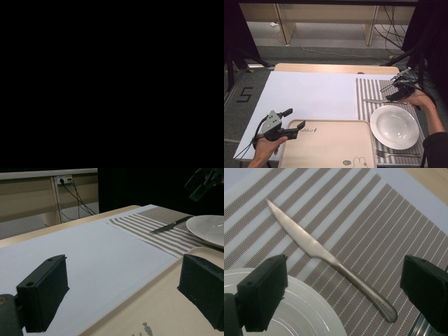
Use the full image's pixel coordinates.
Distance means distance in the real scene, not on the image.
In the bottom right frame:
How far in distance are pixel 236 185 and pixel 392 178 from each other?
0.244 meters

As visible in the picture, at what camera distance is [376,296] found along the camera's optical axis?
8.30 inches

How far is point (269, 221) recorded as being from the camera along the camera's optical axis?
20.8cm

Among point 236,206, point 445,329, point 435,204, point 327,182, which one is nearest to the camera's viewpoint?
point 445,329

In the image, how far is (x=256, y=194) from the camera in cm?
21.1

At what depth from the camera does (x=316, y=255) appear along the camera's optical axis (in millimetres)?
209

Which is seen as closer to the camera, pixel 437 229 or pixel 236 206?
pixel 236 206

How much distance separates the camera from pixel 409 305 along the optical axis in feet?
0.736

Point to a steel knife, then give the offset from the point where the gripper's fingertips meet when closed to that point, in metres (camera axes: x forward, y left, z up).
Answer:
[322,252], offset (0.099, 0.024, 0.006)

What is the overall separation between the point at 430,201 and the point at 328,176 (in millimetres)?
180

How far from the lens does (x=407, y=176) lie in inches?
10.48

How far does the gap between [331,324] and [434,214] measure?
244 mm

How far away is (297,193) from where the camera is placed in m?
0.222

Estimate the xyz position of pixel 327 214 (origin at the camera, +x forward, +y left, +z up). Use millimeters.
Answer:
(226, 12, 56)

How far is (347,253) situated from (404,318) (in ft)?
0.400

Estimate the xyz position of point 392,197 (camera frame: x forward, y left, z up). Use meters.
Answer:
(0.253, -0.092, 0.090)

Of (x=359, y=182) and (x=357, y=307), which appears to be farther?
(x=359, y=182)

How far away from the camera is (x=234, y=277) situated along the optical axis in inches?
6.07
